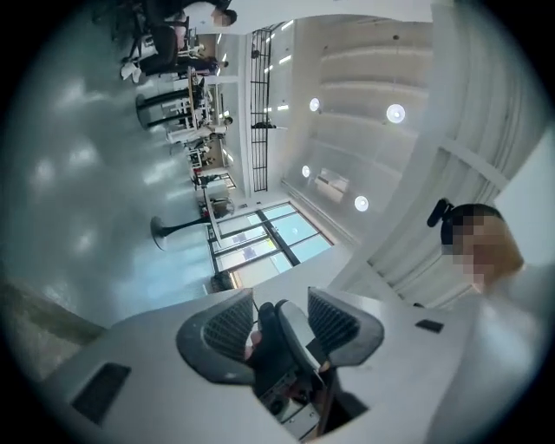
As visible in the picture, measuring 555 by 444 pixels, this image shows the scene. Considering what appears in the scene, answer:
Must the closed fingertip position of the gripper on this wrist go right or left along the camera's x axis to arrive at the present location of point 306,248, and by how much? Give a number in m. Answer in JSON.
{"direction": "right", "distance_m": 0.972}

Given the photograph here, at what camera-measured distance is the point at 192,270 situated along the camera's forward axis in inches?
82.77

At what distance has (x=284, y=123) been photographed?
5256 millimetres

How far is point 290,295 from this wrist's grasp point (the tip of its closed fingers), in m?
3.667

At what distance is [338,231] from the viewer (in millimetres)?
4909

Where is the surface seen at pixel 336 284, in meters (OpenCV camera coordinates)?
(1.165, 1.277, 2.459)

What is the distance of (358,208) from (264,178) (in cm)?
453.5

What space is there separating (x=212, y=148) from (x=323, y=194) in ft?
22.505

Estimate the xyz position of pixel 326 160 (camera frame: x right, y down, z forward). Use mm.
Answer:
(2127, -2845, 5483)

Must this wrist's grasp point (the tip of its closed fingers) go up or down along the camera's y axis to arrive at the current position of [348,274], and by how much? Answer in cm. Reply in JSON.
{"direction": "down", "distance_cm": 89.2}

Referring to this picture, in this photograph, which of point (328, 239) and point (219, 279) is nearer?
point (219, 279)

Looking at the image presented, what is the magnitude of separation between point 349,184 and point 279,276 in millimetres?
4299

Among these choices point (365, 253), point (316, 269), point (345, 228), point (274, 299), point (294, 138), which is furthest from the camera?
point (294, 138)

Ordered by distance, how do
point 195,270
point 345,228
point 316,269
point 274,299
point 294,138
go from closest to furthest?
point 195,270, point 274,299, point 316,269, point 345,228, point 294,138

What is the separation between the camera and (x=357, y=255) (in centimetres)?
182.5

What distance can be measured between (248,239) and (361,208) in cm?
415.1

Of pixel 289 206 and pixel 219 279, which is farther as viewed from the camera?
pixel 289 206

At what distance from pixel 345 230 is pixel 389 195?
2.031m

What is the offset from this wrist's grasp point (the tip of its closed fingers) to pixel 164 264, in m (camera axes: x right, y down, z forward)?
(-1.383, 0.438, 1.109)

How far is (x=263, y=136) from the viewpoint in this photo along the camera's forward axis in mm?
5151

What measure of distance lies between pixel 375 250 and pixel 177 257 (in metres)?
2.968

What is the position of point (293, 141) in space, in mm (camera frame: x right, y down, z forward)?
(677, -4073, 5930)

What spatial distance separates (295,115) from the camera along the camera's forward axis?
508.5 centimetres

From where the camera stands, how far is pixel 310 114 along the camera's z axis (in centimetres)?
514.1

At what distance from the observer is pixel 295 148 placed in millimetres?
6205

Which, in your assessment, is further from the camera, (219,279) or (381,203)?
(381,203)

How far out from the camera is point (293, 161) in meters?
6.662
